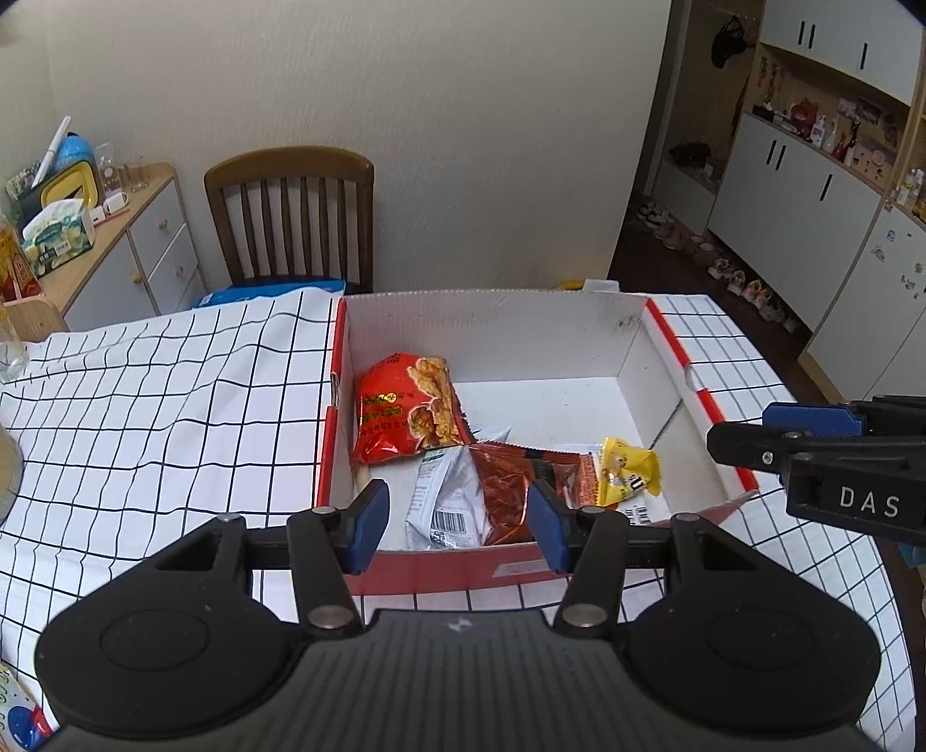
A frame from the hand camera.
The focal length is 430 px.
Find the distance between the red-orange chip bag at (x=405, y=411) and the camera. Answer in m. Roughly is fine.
Estimated at 0.33 metres.
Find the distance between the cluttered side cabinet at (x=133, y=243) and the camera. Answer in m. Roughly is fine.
Estimated at 0.68 metres.
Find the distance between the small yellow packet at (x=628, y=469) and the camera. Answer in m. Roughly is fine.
Estimated at 0.30 metres.
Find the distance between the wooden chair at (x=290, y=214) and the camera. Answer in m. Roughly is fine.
Estimated at 1.02 metres.
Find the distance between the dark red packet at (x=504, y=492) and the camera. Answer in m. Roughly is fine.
Estimated at 0.31 metres.
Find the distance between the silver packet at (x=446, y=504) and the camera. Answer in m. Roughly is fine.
Estimated at 0.31 metres.
